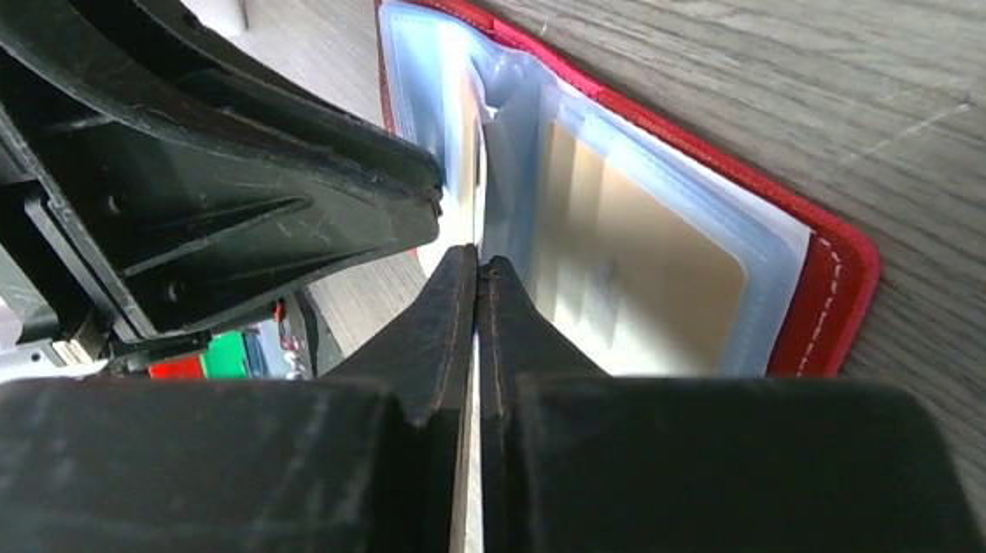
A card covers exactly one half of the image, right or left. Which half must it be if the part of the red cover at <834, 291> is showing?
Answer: left
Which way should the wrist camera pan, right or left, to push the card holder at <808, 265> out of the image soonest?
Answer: left
